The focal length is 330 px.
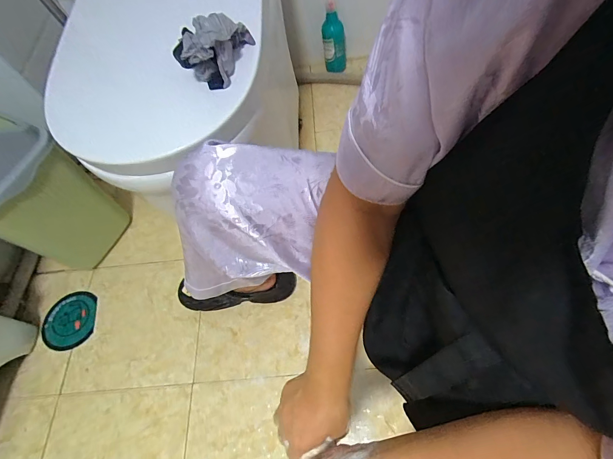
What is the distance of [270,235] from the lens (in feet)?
1.186

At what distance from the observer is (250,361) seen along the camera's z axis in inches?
29.16

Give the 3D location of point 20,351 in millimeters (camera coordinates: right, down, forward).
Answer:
(-655, 284, 794)

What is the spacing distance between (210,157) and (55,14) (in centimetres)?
78.5

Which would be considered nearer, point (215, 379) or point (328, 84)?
point (215, 379)

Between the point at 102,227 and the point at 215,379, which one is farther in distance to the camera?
the point at 102,227

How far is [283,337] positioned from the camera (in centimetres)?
75.2

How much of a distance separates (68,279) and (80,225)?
0.666 ft

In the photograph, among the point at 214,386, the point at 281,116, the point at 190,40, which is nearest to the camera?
the point at 190,40

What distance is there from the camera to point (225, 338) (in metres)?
0.786

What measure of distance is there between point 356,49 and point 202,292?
3.337 feet

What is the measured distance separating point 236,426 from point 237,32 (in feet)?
2.389

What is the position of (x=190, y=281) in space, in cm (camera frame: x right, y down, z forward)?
(-20.2, 9.2, 59.1)

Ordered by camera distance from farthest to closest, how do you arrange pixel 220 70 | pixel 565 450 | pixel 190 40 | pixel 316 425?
pixel 220 70
pixel 190 40
pixel 316 425
pixel 565 450

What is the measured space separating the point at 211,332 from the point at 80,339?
32.1cm

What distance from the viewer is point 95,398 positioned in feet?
2.468

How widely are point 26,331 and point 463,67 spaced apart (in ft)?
3.356

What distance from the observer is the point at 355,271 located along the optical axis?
32.9 centimetres

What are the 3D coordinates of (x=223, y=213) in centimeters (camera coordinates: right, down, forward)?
(-8.5, -1.6, 34.6)

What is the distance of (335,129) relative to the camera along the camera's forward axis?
1.066 meters

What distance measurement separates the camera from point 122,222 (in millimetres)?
939

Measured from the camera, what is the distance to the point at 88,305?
2.830ft

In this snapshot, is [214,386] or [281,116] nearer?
[214,386]
